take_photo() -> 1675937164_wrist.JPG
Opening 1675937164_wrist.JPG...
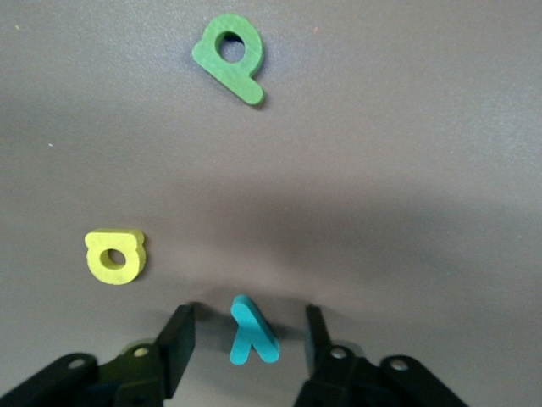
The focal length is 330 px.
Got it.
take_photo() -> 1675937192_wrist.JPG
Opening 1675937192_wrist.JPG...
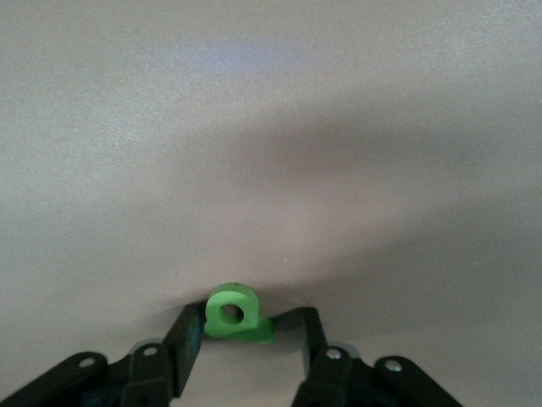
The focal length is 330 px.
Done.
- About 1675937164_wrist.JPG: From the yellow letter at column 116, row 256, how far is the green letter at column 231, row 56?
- Approximately 10 centimetres.
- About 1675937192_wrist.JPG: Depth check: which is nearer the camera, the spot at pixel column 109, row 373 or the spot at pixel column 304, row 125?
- Looks like the spot at pixel column 109, row 373.
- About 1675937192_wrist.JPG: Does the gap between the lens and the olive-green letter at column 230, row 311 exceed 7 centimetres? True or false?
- true
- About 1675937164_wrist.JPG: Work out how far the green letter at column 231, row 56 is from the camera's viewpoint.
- The camera is 13 centimetres from the green letter at column 231, row 56.
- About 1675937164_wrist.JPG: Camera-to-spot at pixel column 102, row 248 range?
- The spot at pixel column 102, row 248 sits about 15 centimetres away.
